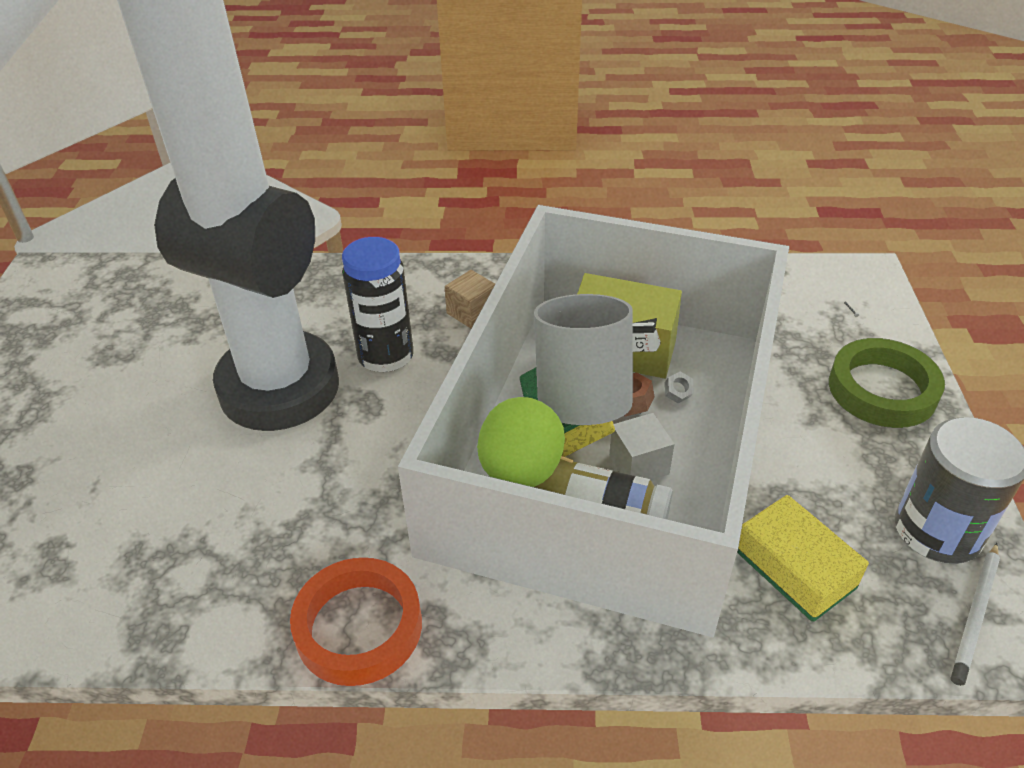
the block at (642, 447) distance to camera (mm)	805
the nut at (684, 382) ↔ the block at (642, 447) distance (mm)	129
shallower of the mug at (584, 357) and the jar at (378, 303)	mug
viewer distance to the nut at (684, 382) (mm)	905
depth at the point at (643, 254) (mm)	941
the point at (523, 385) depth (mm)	881
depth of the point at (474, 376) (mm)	811
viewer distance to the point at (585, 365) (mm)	733
